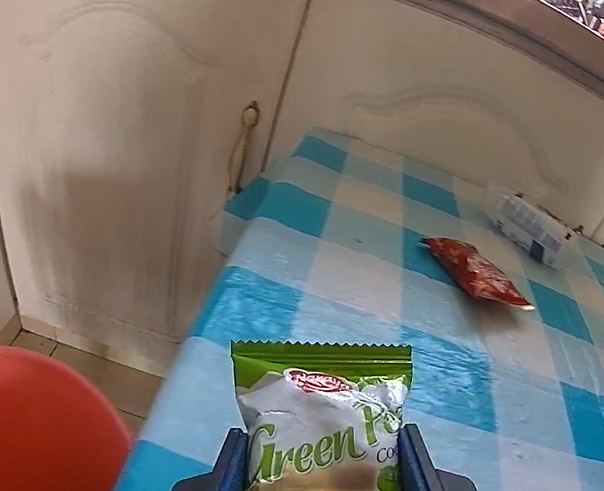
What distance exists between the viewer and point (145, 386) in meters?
0.780

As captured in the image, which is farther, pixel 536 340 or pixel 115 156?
pixel 115 156

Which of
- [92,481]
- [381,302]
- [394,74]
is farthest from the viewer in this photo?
[394,74]

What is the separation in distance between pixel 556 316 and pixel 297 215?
0.208 metres

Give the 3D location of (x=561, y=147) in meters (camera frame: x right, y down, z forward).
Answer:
(0.281, -0.120, 0.430)

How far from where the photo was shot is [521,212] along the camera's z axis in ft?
1.180

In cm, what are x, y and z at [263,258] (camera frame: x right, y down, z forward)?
(-2.2, 0.7, 25.6)

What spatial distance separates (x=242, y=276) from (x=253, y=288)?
0.010 m

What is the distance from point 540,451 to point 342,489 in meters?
0.151

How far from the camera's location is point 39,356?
0.794 feet

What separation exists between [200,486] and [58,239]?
25.01 inches

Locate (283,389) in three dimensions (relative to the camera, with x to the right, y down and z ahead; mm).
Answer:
(-5, 39, 118)

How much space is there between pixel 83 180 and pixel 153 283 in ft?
0.607

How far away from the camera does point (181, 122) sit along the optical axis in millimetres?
490

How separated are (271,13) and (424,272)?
0.303 meters

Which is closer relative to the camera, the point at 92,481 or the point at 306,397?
the point at 306,397

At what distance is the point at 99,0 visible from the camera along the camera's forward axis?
1.363 feet

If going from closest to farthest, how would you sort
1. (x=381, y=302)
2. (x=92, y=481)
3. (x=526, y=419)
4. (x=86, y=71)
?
1. (x=526, y=419)
2. (x=381, y=302)
3. (x=92, y=481)
4. (x=86, y=71)

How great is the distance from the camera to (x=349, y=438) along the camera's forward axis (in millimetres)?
107

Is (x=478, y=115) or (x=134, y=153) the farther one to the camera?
(x=134, y=153)

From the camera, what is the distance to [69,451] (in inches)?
10.96

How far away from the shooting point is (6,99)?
493 mm

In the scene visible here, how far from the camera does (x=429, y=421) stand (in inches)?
7.39
